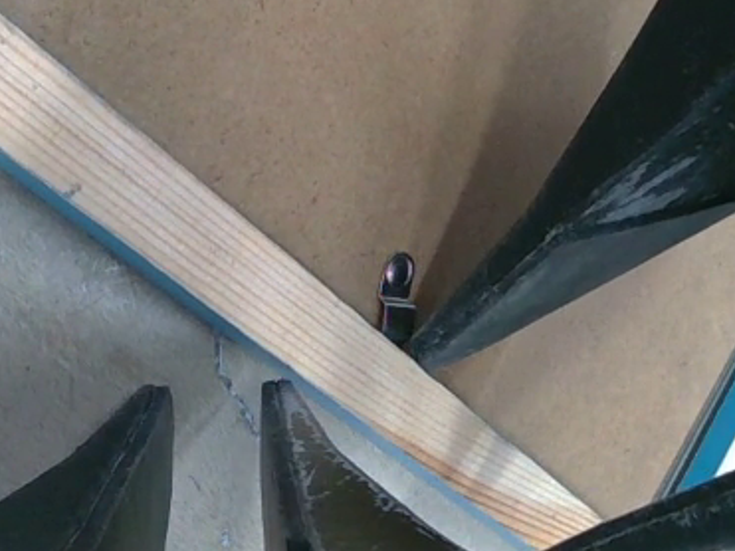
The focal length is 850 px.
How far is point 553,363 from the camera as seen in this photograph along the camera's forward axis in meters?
0.199

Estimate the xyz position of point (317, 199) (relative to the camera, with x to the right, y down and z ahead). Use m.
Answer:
(-0.009, -0.014, 0.151)

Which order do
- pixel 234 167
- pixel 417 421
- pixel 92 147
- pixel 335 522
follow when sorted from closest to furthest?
1. pixel 335 522
2. pixel 92 147
3. pixel 234 167
4. pixel 417 421

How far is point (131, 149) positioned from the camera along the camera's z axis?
0.118 metres

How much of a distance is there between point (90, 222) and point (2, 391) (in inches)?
1.38

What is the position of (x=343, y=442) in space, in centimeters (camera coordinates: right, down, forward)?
(-0.5, 3.3, 16.8)

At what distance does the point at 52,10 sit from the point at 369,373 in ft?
0.262

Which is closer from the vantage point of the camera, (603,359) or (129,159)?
(129,159)

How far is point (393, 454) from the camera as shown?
165 millimetres

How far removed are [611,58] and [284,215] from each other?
0.087 m

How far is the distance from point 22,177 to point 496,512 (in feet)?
0.395

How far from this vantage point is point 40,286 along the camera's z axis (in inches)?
5.19

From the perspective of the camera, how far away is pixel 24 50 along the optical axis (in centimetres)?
10.6

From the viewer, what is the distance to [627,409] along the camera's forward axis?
0.219 meters

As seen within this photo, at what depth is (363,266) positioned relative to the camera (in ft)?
0.526

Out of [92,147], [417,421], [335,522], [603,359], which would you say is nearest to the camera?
[335,522]

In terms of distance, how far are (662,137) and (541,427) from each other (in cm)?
9.4

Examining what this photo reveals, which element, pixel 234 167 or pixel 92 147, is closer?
pixel 92 147

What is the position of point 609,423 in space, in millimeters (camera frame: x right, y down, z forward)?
(57, 36, 215)

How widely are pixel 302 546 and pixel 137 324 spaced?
0.073 metres

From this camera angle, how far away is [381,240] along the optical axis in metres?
0.162

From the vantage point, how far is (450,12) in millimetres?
161

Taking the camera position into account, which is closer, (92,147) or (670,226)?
(92,147)
